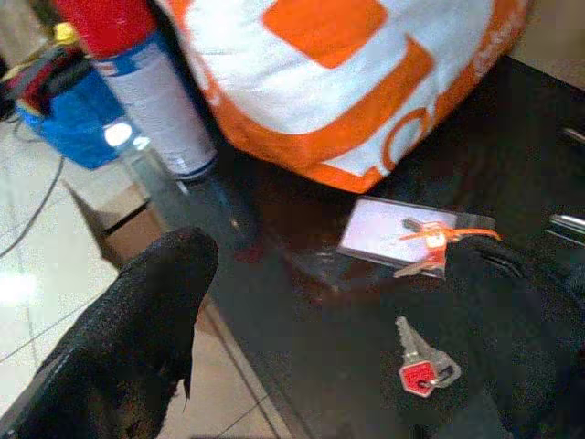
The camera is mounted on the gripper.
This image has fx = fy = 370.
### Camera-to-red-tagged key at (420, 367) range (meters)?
0.244 m.

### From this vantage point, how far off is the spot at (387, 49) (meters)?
0.256 m.

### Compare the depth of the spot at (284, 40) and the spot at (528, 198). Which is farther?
The spot at (528, 198).

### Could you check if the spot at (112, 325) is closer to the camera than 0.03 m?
No.

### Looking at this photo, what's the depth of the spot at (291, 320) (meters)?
0.295 m.

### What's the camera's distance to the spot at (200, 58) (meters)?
0.263 m.

